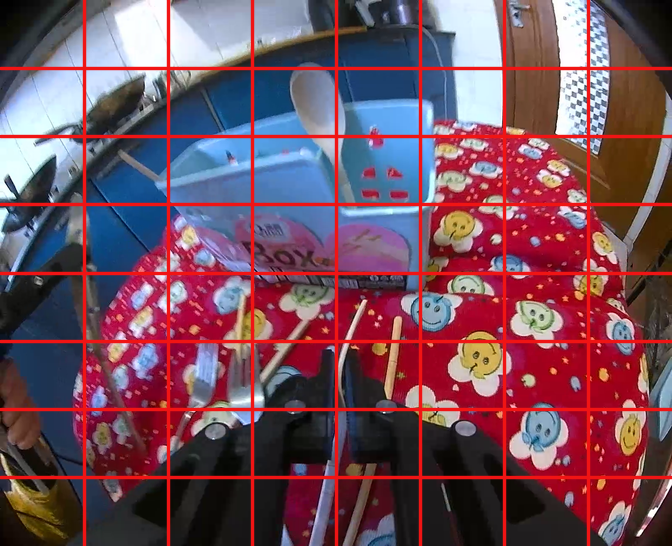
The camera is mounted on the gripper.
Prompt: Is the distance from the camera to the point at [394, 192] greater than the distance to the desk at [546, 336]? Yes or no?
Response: yes

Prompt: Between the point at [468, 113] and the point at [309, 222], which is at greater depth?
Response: the point at [468, 113]

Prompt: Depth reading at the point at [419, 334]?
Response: 15.0 centimetres

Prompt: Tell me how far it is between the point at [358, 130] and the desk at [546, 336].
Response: 17.6 centimetres

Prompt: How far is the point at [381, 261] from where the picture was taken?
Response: 15.4 centimetres

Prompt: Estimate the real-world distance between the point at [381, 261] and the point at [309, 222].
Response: 4.9 centimetres

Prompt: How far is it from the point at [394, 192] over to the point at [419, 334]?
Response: 10.0 centimetres

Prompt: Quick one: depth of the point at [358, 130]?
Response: 13.9 centimetres

